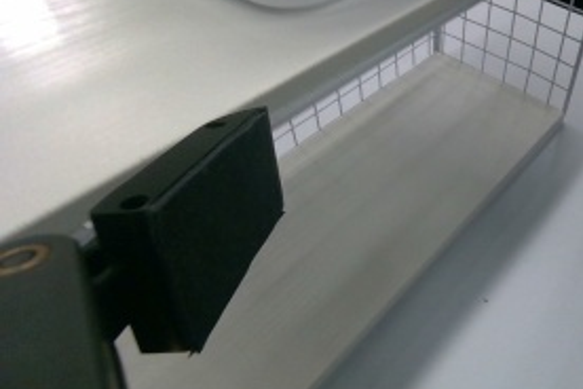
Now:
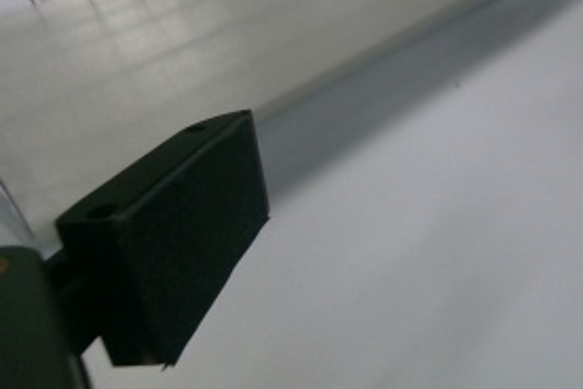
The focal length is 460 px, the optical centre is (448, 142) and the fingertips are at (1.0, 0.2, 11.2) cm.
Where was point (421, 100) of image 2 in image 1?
[456, 323]
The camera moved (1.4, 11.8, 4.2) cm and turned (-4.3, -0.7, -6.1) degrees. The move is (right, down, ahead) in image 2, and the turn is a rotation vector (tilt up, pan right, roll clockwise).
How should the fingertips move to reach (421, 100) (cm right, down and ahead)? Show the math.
In image 1: (456, 323)
Lens distortion: small
Without the rotation = (456, 323) rotated by (4.3, 0.7, 6.1) degrees = (444, 284)
Disparity in y = 284 - 100 = 184 px
Pixels from centre = 284 - 142 = 142 px
Depth = (focal length * move down - pixels from centre * move ahead) / disparity = (460 * 11.8 - 142 * 4.2) / 184 = (5428 - 596.4) / 184 = 4831.6 / 184 = 26.3 cm
Right of the camera = (x - centre x) * depth / focal length = (421 - 448) * 26.3 / 460 = -1.5 cm
Down from the camera = (y - centre y) * depth / focal length = (100 - 142) * 26.3 / 460 = -2.4 cm
Offset = (right, down, depth) - fingertips = (-1.5, -2.4, 26.3) - (1.0, 0.2, 11.2) = (-2.5, -2.6, 15.1) cm
Between the fingers? no
